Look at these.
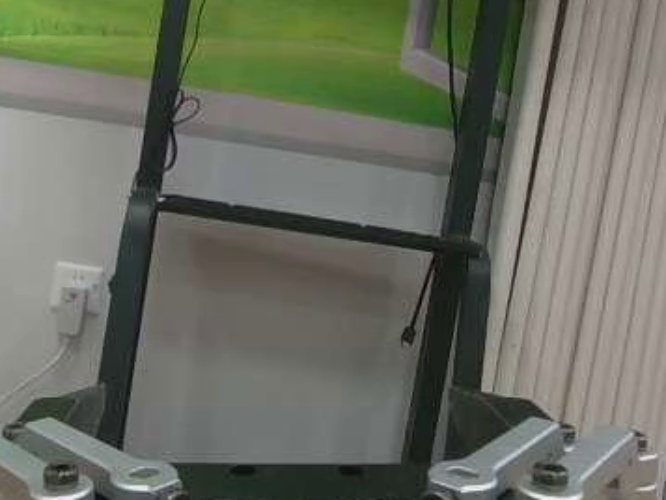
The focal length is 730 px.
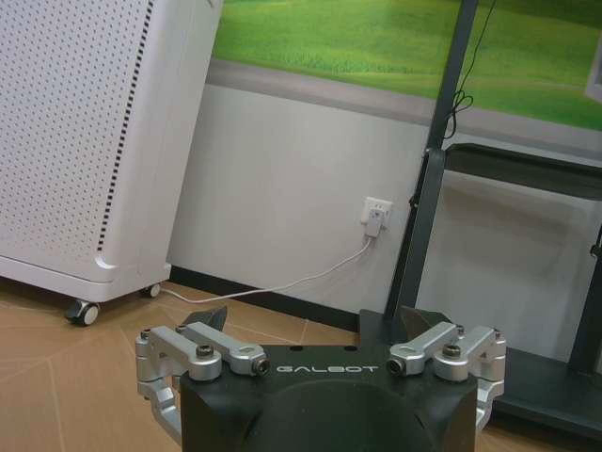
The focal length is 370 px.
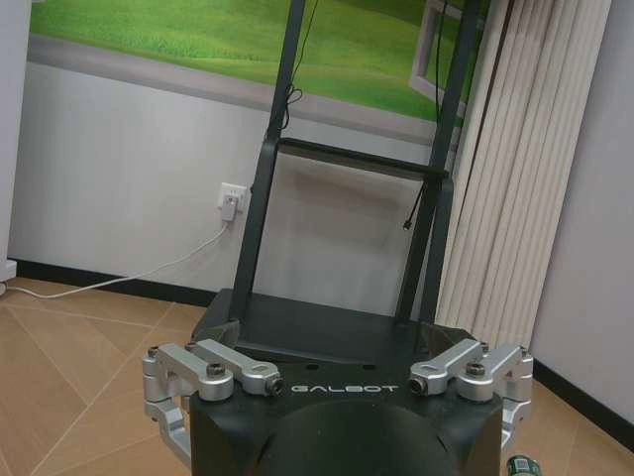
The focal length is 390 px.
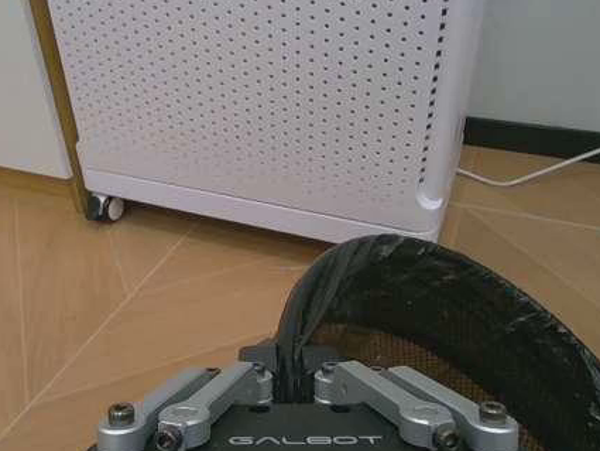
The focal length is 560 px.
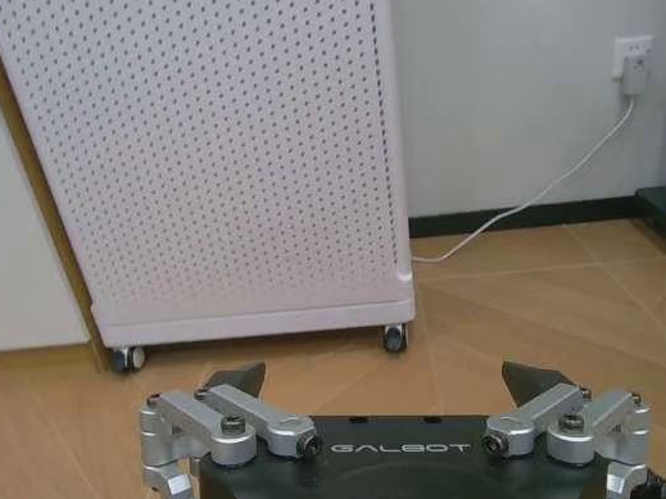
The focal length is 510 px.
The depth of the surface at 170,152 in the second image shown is 3.0 ft.
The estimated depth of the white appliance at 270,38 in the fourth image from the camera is 2.1 ft.
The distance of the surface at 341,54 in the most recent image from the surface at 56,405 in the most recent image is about 2.4 ft.
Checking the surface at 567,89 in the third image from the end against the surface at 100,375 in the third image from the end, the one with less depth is the surface at 100,375 in the third image from the end.
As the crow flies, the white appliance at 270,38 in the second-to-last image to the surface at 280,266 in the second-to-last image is 1.1 ft.
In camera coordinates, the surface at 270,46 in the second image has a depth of 3.9 ft.
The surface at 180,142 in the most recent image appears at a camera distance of 2.5 ft.
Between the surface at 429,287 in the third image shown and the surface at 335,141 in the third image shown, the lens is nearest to the surface at 429,287 in the third image shown.
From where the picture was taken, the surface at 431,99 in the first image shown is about 4.5 ft away.
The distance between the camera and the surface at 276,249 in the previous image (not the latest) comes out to 2.8 ft.
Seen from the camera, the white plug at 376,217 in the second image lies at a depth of 3.7 ft.
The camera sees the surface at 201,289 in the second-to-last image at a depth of 2.5 ft.
